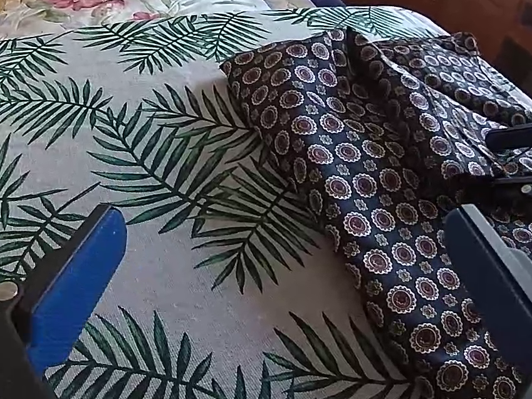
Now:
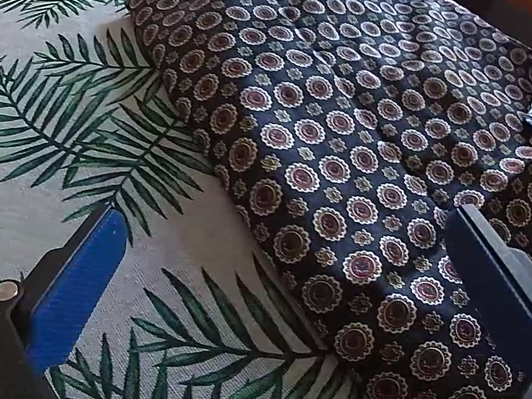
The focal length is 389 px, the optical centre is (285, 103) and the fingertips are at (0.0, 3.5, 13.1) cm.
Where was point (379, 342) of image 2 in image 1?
[470, 374]
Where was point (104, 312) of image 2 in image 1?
[238, 348]
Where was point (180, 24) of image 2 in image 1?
[289, 87]
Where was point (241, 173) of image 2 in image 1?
[356, 237]
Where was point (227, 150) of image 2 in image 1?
[341, 214]
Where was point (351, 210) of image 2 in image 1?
[443, 272]
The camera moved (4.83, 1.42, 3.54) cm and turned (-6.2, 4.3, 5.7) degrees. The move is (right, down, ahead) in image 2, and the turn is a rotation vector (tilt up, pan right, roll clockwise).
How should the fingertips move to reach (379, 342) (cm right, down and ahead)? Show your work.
Same point in image 1: (470, 374)
Lens distortion: too large to triangulate
Depth by eye ~ 12.0 cm
Right of the camera ~ 3.4 cm
Down from the camera ~ 8.8 cm
Offset = (right, down, depth) - fingertips = (3.4, 8.8, 12.0) - (0.0, 3.5, 13.1) = (3.4, 5.3, -1.1) cm
Would the fingertips close on that exact spot? no
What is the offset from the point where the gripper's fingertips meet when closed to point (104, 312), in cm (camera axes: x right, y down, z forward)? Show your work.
Same point in image 1: (238, 348)
Lens distortion: too large to triangulate
Depth by eye ~ 12.3 cm
Right of the camera ~ -7.0 cm
Down from the camera ~ 8.1 cm
Offset = (right, down, depth) - fingertips = (-7.0, 8.1, 12.3) - (0.0, 3.5, 13.1) = (-7.0, 4.6, -0.8) cm
Would the fingertips close on that exact spot? no
